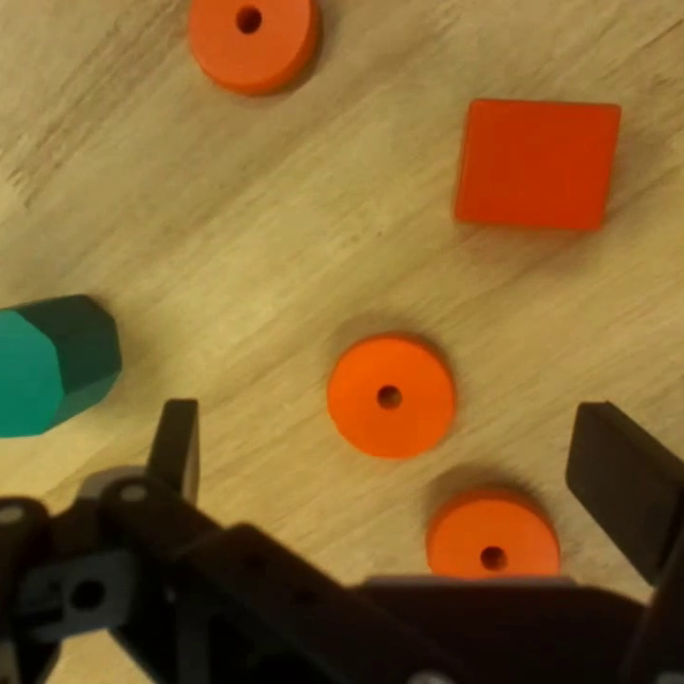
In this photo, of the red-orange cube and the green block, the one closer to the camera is the red-orange cube.
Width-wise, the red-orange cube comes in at 3.3 centimetres.
